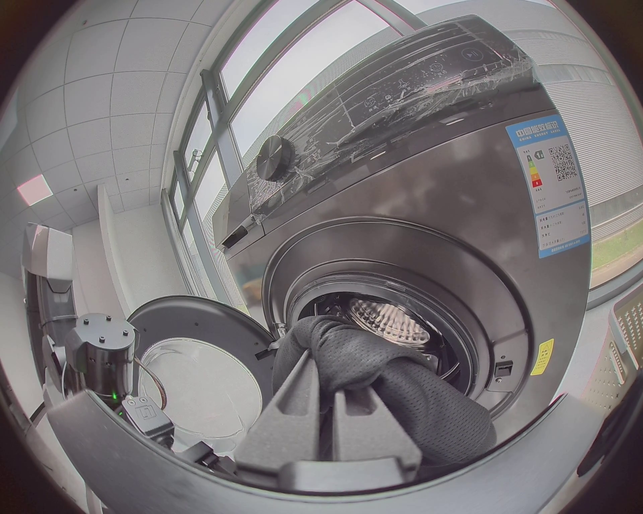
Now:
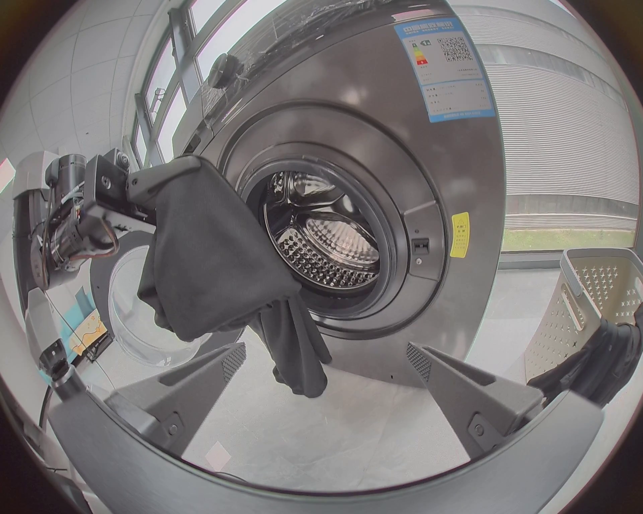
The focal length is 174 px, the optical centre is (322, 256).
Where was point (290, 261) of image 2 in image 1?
hidden
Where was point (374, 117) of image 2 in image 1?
[481, 250]
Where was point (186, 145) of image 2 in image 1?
[230, 233]
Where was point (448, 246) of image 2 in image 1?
[530, 366]
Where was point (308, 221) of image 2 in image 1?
[354, 302]
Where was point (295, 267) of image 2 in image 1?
hidden
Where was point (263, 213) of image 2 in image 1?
[314, 308]
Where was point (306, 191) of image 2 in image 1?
hidden
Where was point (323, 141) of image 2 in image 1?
[411, 267]
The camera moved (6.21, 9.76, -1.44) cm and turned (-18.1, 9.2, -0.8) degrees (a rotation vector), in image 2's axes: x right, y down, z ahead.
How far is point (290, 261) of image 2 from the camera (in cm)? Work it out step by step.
Same point in image 1: hidden, so can't triangulate
Estimated depth ≈ 48.1 cm
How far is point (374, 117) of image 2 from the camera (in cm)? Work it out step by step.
Same point in image 1: (481, 250)
Lens distortion: too large to triangulate
Estimated depth ≈ 14.1 cm
